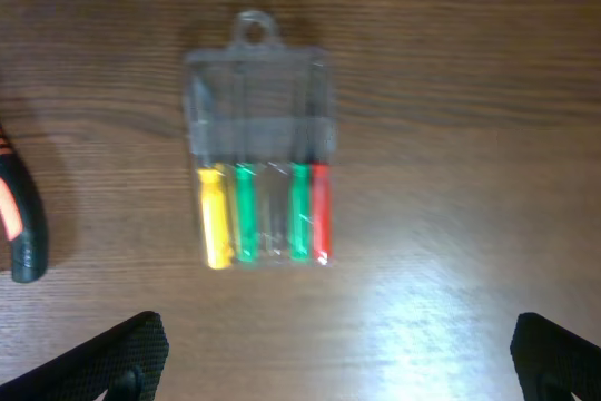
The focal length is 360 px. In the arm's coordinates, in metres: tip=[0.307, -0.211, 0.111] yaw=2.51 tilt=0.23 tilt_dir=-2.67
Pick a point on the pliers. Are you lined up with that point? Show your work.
Pliers: at (10, 185)
Where the gripper would land: (317, 218)
Gap right in the image: about -0.155 m
Gap up in the image: about 0.020 m
Image right, in the arm's axes = (cos(yaw), sin(yaw)) = (cos(2.51), sin(2.51)) = (-0.807, 0.590)
Image up, in the arm's axes = (-sin(yaw), cos(yaw)) = (-0.590, -0.807)
Move = gap right * image right + gap up * image up = -0.155 * (-0.807, 0.590) + 0.020 * (-0.590, -0.807) = (0.113, -0.108) m
Target = tip + move = (0.307, -0.211) + (0.113, -0.108) = (0.420, -0.319) m
Distance to move = sqrt(0.113^2 + (-0.108)^2) = 0.156 m
Lined up (within 0.02 m)? 0.156 >= 0.02, so no
